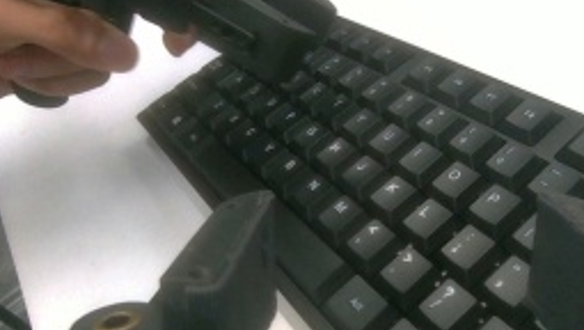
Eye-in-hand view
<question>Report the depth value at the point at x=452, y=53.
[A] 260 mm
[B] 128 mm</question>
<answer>[A]</answer>
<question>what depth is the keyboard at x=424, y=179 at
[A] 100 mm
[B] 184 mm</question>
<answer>[B]</answer>
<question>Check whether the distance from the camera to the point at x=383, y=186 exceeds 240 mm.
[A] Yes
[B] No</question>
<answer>[B]</answer>
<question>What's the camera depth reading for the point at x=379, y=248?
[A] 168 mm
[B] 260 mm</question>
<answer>[A]</answer>
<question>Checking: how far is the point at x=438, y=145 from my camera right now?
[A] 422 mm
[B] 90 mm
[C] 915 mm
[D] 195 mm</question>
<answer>[D]</answer>
